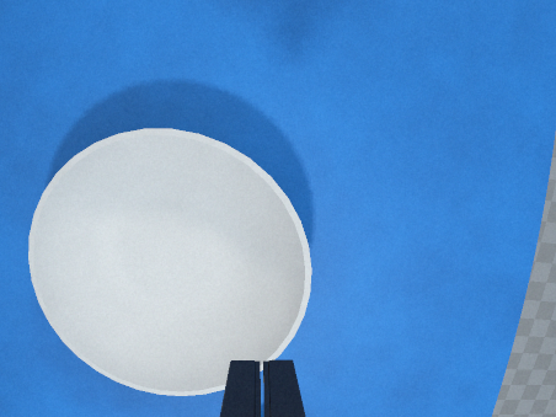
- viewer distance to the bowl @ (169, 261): 10.6 inches.
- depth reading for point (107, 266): 10.6 inches.
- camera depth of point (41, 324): 11.2 inches.
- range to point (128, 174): 9.8 inches.
